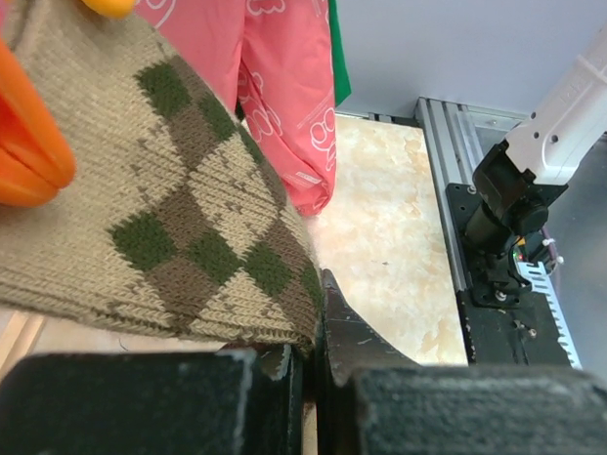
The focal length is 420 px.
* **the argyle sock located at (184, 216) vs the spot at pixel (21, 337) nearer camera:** the argyle sock located at (184, 216)
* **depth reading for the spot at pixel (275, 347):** 81 millimeters
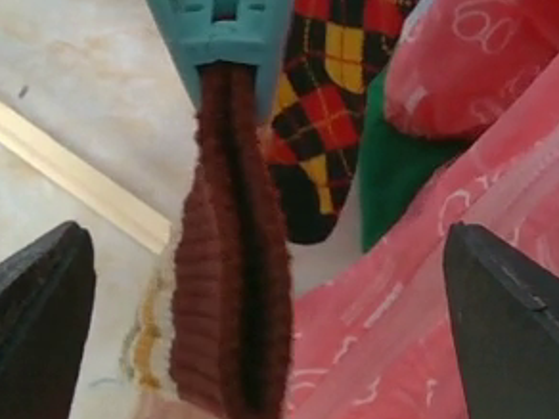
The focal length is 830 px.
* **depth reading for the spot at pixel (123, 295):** 511 millimeters
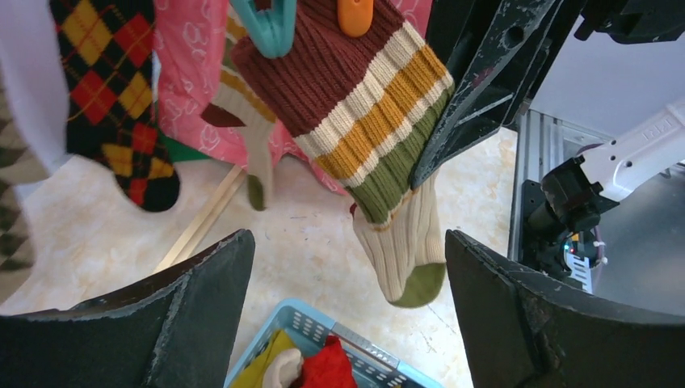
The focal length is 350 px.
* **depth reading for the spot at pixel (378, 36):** 140 millimeters
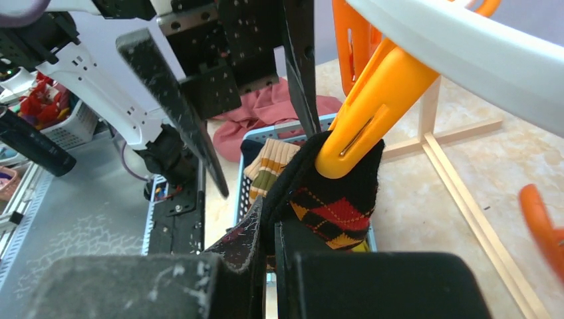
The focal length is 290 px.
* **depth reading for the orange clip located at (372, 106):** 104 millimeters
